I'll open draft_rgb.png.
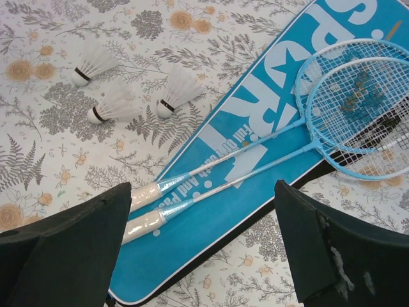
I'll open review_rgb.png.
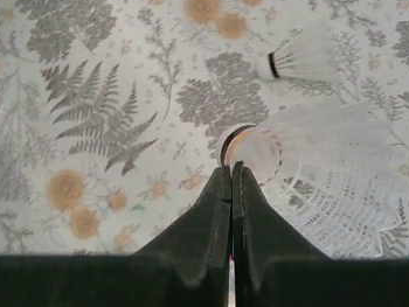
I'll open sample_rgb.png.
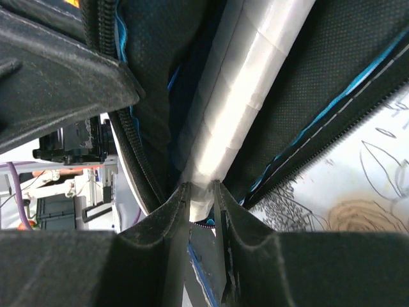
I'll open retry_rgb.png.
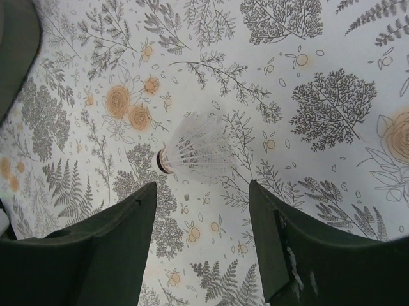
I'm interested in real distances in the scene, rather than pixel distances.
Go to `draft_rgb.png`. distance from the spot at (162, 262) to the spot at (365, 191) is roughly 0.342 metres
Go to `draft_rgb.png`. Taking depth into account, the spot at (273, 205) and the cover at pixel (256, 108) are 0.158 metres apart.
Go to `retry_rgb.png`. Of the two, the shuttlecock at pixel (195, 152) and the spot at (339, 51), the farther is the shuttlecock at pixel (195, 152).
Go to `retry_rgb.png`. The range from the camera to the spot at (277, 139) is 0.213 metres.
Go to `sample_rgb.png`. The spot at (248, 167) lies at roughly 0.169 metres from the camera.
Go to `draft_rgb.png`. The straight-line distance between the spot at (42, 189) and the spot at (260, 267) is 0.349 metres.
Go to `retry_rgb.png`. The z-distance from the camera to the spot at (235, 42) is 0.227 metres.
